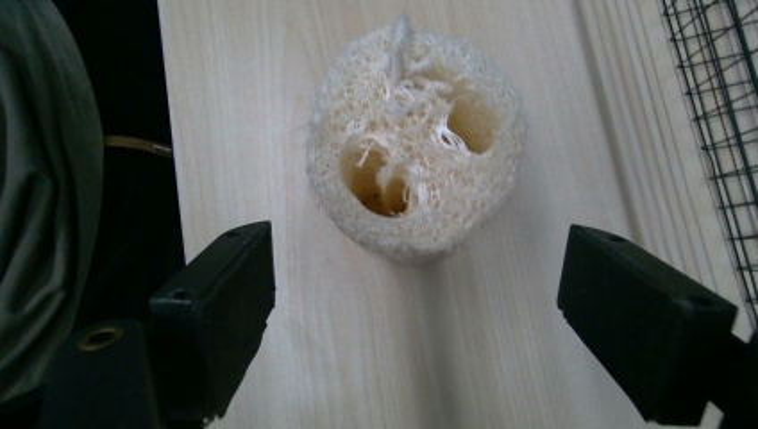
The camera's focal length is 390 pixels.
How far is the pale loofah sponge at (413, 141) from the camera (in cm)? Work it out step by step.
Actual size ≈ 5.8 cm
Edge pixels: (372, 248), (454, 40)
Size in the image = √((454 − 372)² + (248 − 40)²) = 224 px
Depth = focal length × actual size / size in the image = 390 × 5.8 / 224 = 10.1 cm
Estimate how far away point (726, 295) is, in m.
0.165
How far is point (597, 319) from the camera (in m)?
0.084
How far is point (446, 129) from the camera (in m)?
0.102
